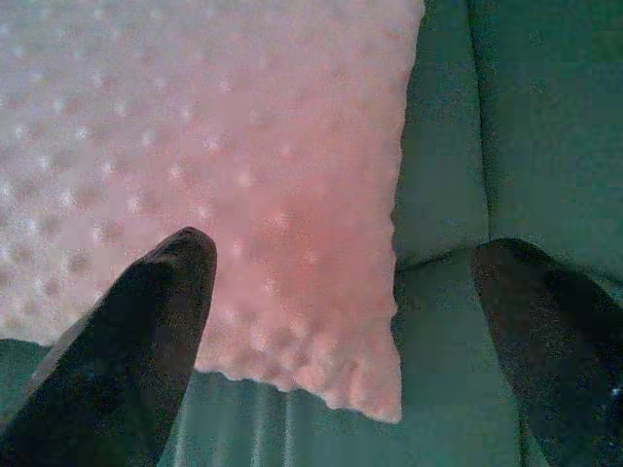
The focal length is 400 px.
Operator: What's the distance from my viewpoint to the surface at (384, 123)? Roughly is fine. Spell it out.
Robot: Sixteen centimetres
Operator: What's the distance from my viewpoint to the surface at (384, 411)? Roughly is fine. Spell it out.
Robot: Seventeen centimetres
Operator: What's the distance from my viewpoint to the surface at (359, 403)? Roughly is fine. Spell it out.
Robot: Sixteen centimetres
